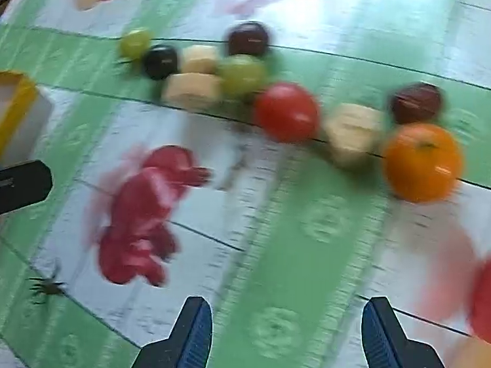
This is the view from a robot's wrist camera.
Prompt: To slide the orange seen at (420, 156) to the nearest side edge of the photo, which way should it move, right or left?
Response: right

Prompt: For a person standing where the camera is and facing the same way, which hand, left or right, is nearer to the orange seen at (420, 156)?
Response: right

